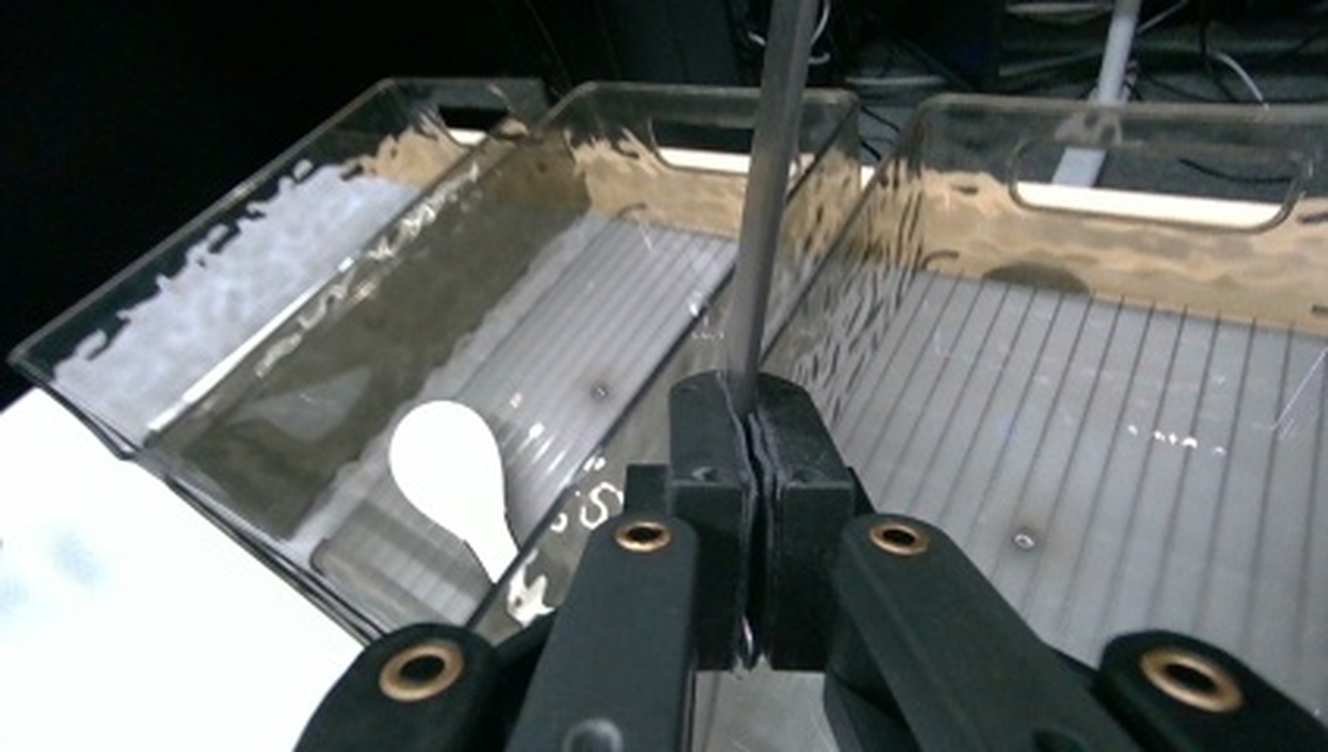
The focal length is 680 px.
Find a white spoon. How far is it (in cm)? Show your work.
Pixel: (446, 462)
Edge pixels: (432, 518), (496, 454)
Span in pixels = √((496 − 432)² + (518 − 454)²) = 91 px
Real span ≈ 3.5 cm
Depth = focal length × real span ÷ span in pixels = 680 × 3.5 ÷ 91 = 26.2 cm
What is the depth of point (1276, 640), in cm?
18.2
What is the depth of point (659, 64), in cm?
129.8
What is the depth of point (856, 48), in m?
1.640
